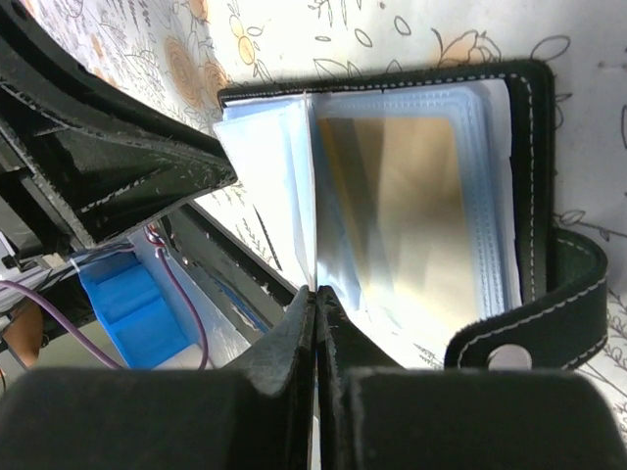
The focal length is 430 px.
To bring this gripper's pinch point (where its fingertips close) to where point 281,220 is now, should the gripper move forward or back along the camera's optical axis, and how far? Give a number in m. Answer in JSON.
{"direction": "forward", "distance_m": 0.039}

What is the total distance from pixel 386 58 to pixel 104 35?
0.295 meters

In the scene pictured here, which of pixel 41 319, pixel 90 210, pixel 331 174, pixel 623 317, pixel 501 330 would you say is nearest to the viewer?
pixel 501 330

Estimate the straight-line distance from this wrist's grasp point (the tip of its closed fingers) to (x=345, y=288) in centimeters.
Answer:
4.2

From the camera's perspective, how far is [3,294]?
0.760 metres

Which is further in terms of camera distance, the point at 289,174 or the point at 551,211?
the point at 289,174

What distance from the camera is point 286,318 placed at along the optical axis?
0.356ft

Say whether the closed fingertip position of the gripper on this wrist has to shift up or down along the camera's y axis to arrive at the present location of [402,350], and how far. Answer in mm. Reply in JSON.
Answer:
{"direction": "down", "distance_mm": 31}

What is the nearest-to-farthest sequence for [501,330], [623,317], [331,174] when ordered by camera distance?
[501,330], [623,317], [331,174]

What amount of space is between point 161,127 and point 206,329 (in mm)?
452

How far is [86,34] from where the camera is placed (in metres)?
0.368

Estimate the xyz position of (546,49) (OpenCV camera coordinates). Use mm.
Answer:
(48, -38, 87)

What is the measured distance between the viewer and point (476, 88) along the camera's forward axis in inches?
3.87

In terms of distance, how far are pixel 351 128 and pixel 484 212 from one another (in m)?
0.054

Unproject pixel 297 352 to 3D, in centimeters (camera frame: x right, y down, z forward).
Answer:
(-0.3, 2.4, 8.5)

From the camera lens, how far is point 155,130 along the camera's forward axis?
8.10 inches

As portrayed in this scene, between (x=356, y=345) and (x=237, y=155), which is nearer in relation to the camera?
(x=356, y=345)

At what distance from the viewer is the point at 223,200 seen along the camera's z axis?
0.291 meters

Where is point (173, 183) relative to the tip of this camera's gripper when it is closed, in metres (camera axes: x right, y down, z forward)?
(-0.073, -0.046, 0.069)

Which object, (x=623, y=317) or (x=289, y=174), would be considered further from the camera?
(x=289, y=174)

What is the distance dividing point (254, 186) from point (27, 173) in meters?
0.093

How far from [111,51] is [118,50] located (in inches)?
0.91

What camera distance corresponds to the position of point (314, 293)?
0.131 meters

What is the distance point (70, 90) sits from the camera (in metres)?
0.187

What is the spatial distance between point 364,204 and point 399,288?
0.035 metres

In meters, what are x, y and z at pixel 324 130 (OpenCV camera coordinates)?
(0.004, -0.038, 0.154)

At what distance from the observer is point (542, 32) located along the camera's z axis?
0.086 m
